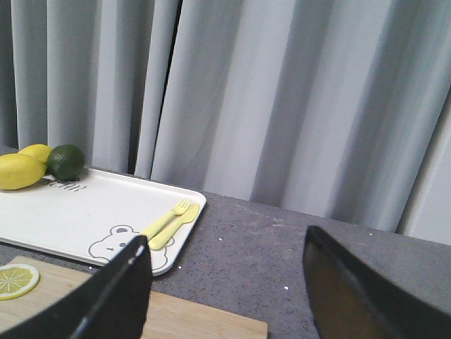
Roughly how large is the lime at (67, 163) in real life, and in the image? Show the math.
True size ≈ 6.6 cm
Opposite edges: (53, 149), (78, 174)
Size in the image = √((78 - 53)² + (174 - 149)²) = 35 px
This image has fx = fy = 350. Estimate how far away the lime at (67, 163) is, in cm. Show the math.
Depth = focal length · true size / size in the image = 350 · 6.6 / 35 = 66.0 cm
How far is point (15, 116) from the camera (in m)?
0.81
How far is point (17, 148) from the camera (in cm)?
82.4
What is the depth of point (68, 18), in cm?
69.3
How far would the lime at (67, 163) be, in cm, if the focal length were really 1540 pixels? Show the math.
Depth = focal length · true size / size in the image = 1540 · 6.6 / 35 = 290.4 cm
